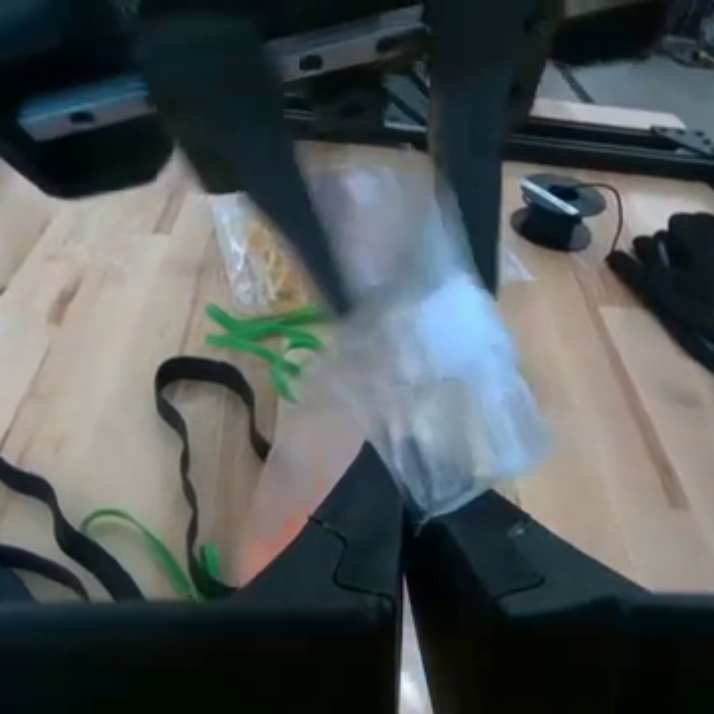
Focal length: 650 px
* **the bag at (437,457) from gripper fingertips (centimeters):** 1.7
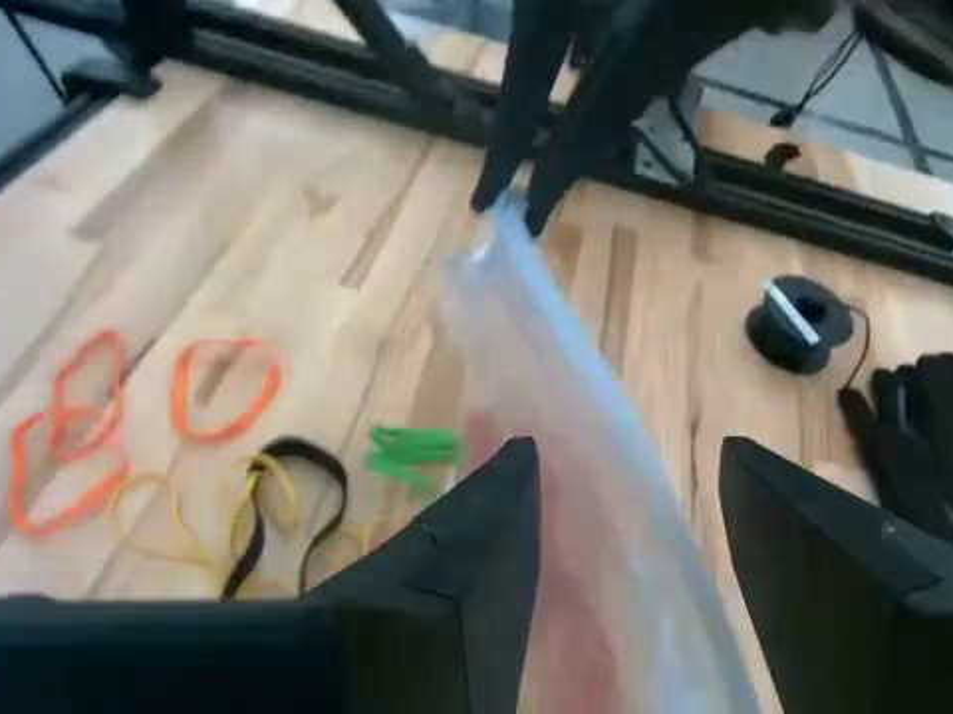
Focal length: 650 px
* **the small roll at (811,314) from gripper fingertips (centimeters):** 39.6
